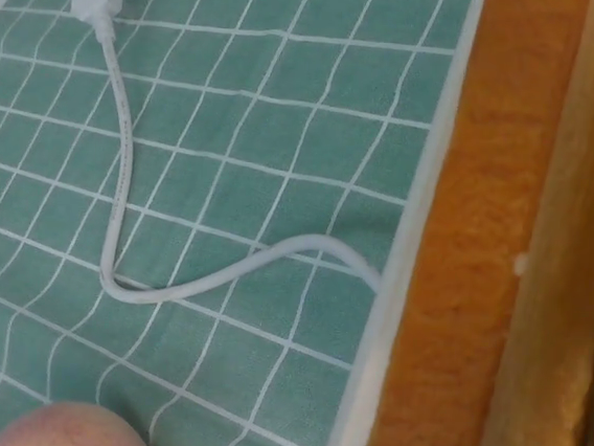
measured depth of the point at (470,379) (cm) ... 13.3
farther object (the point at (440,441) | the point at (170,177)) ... point at (170,177)
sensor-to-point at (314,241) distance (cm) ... 45.7
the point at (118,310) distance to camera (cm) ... 53.2
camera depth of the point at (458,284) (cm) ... 14.0
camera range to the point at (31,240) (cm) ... 61.8
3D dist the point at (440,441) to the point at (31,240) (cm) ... 52.0
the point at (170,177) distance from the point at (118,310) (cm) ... 8.1
